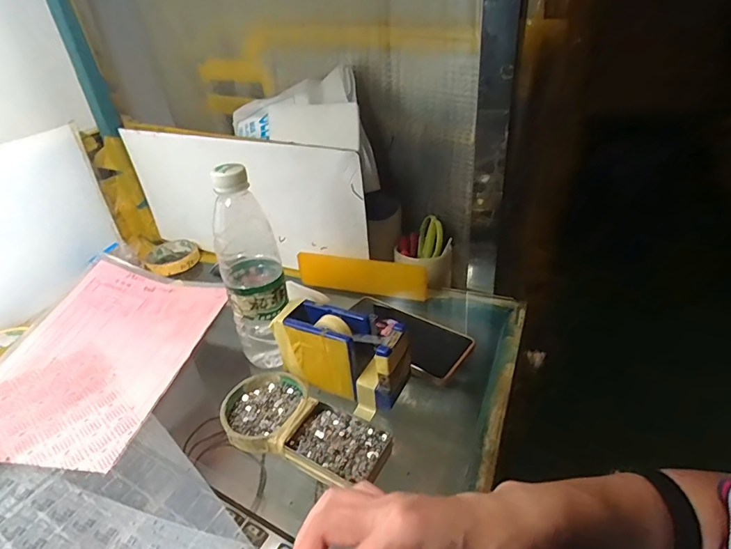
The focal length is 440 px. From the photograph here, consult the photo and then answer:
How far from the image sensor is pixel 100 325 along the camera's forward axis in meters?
0.587

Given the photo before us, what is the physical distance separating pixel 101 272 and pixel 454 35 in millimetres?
594

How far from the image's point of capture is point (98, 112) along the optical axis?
2.269ft

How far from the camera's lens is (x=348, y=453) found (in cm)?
39.1

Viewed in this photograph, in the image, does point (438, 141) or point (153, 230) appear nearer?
point (438, 141)

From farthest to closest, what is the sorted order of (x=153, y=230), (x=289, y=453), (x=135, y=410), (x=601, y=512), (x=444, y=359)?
(x=153, y=230)
(x=444, y=359)
(x=135, y=410)
(x=289, y=453)
(x=601, y=512)

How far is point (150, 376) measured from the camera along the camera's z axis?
0.517m

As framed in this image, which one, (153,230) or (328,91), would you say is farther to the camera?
(153,230)

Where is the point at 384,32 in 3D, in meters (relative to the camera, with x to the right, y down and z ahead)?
(0.025, -0.317, 0.576)

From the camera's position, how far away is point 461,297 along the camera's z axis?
0.601 metres

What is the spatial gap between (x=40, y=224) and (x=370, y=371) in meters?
0.594

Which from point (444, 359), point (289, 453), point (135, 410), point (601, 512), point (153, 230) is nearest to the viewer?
point (601, 512)

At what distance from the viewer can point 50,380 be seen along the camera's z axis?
1.650 feet

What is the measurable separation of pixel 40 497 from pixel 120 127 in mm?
549

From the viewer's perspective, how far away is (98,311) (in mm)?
608

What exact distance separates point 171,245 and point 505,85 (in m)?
0.613

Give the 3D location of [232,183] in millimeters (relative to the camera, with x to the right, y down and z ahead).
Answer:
(-123, -84, 405)

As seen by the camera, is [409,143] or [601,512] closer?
[601,512]

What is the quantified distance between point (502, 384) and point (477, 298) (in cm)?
15.4

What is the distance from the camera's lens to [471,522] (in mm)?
243

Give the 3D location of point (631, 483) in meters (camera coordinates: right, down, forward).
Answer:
(0.184, 0.144, 0.304)

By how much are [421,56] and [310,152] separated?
19.1 centimetres

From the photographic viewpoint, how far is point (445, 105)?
0.576m
